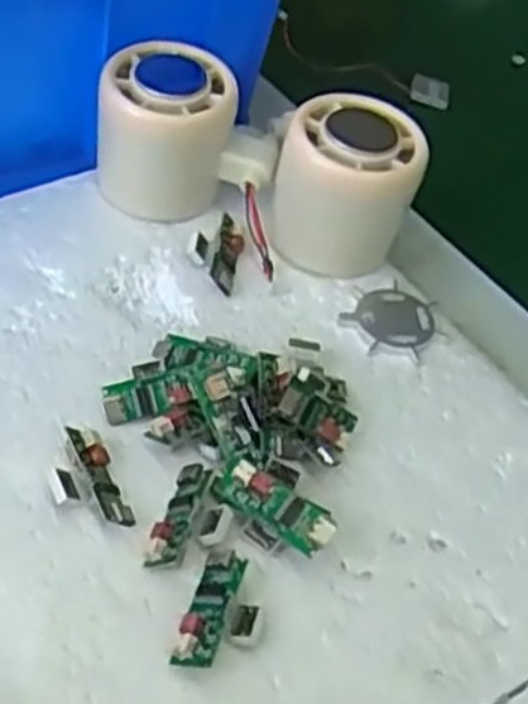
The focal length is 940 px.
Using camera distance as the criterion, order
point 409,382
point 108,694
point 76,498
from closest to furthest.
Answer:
point 108,694 → point 76,498 → point 409,382

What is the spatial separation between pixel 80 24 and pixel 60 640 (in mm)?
239

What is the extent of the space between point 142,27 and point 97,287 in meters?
0.113

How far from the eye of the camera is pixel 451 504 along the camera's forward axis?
335mm

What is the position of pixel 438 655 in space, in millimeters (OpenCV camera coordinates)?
(54, 95, 300)

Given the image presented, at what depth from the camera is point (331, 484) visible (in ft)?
1.082

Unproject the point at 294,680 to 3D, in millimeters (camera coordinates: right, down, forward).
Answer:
(9, 99, 285)

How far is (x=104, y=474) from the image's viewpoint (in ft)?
1.031

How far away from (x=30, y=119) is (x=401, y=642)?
261mm

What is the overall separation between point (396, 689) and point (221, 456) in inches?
3.64

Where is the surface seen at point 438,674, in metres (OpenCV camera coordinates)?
(0.054, 0.099, 0.297)

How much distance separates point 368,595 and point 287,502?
1.58 inches

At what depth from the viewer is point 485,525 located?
33.3cm

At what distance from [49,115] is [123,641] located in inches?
9.19

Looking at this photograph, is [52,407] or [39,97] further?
[39,97]

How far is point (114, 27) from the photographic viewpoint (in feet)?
1.269

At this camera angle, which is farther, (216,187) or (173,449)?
(216,187)

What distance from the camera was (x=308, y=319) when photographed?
1.257 ft

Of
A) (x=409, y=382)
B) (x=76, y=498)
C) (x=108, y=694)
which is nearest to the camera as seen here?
(x=108, y=694)

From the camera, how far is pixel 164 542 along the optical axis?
0.299m

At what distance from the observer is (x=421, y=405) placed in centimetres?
36.5

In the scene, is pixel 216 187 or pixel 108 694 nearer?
pixel 108 694

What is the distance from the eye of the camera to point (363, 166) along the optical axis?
0.366 m
